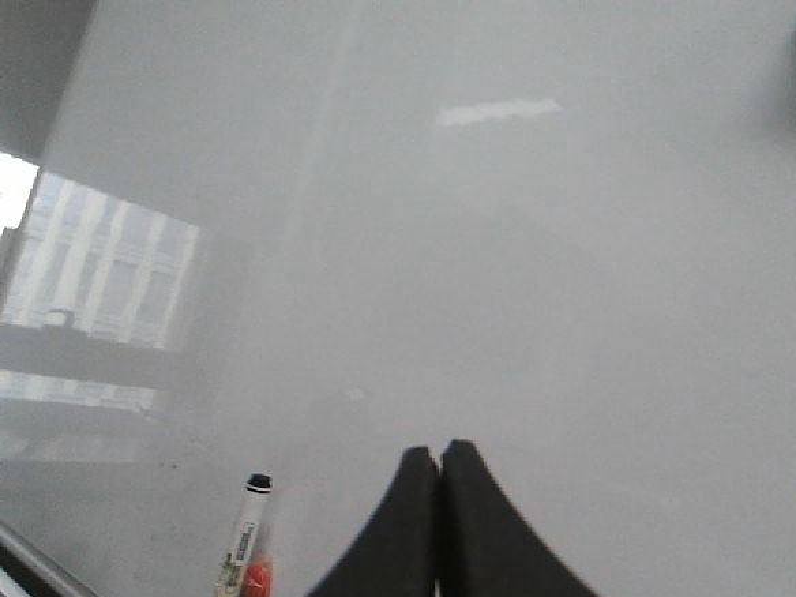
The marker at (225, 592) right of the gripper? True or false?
False

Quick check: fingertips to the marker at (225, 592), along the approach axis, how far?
23 centimeters

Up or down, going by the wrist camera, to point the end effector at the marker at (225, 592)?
Down

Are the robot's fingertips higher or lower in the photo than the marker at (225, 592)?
Higher

